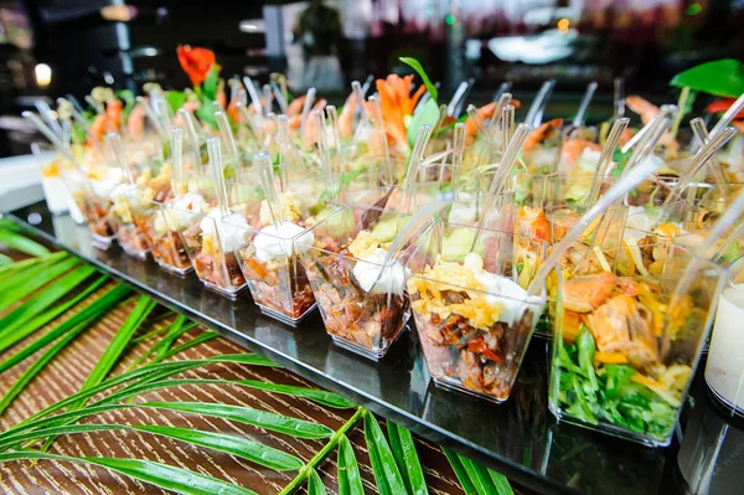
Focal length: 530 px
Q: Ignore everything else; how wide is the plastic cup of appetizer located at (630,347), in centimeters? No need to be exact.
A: 6
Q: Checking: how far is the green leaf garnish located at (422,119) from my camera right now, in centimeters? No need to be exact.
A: 34
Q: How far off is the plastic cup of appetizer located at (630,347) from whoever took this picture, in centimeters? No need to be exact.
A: 19
